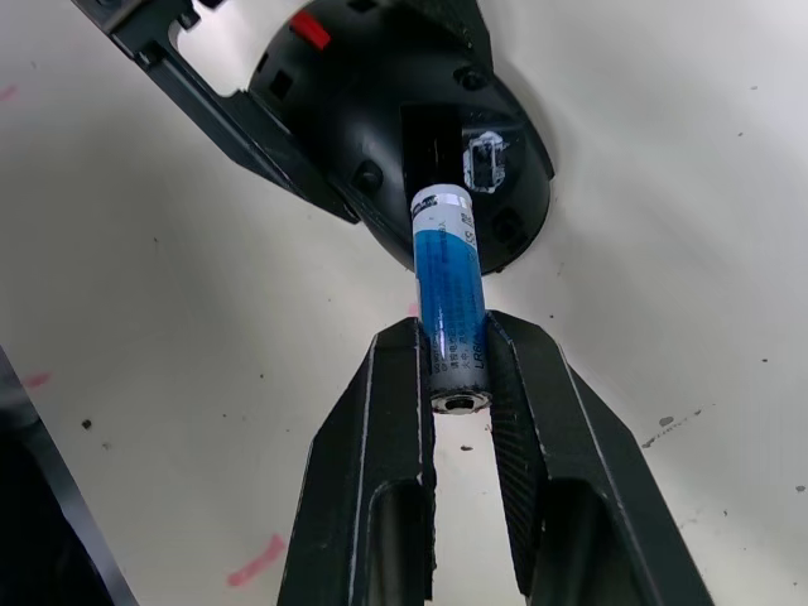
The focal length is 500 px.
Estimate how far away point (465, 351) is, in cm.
9.0
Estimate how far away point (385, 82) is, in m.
0.145
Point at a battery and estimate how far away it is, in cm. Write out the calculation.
Location: (445, 239)
Opposite edges: (420, 302), (482, 295)
Span in the image = √((482 − 420)² + (302 − 295)²) = 62 px
Physical span ≈ 1.3 cm
Distance from the camera = focal length × physical span / span in the image = 500 × 1.3 / 62 = 10.5 cm
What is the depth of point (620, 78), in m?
0.168
